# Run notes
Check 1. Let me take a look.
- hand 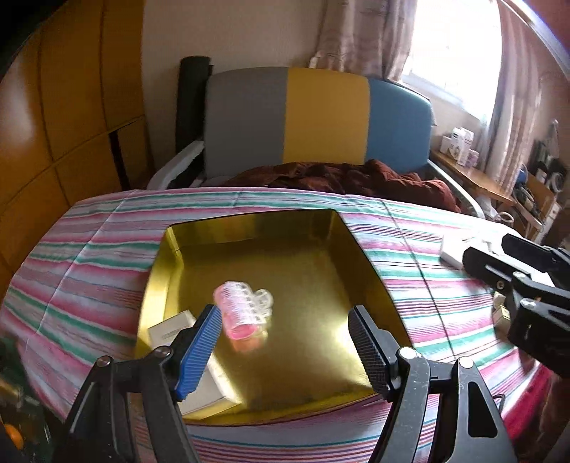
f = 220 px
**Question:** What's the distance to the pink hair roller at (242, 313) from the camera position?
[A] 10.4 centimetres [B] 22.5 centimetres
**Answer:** B

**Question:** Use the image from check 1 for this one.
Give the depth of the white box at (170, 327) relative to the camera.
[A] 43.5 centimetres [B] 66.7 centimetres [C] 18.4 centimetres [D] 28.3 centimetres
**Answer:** C

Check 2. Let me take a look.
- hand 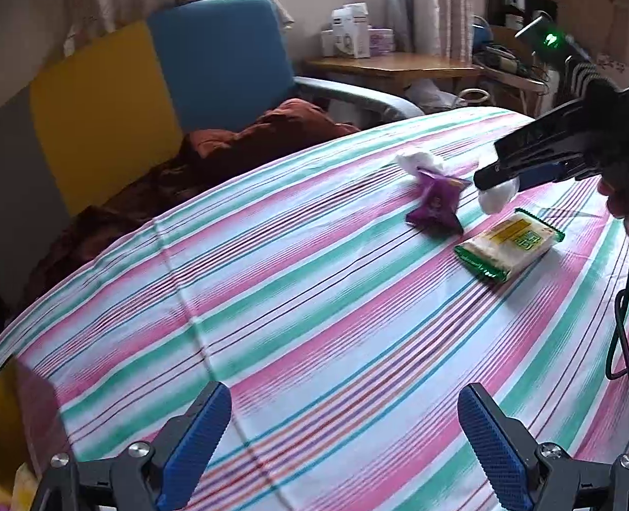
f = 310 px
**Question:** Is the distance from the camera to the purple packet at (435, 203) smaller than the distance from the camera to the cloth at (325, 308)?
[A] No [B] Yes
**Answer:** A

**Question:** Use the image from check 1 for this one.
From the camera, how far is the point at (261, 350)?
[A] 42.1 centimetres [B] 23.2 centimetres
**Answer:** B

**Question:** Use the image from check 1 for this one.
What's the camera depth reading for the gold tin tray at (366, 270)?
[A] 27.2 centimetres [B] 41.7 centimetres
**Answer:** A

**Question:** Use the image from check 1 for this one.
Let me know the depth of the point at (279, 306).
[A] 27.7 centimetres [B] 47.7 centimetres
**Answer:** A

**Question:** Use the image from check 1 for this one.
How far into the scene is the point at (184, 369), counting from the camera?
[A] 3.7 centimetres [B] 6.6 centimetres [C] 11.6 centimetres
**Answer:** B

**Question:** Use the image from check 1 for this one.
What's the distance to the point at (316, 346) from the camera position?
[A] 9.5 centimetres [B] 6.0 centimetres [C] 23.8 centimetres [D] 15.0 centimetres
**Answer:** C

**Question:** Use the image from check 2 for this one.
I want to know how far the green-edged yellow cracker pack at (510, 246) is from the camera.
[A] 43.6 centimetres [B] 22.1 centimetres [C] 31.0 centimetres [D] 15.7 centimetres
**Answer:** B

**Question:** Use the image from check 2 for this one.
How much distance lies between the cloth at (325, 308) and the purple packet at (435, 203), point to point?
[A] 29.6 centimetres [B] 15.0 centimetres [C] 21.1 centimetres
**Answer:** B

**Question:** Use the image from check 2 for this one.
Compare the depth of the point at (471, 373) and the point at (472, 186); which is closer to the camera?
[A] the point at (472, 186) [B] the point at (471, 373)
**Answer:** B

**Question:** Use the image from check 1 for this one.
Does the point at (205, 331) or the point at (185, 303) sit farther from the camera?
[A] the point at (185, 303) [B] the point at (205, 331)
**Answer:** A

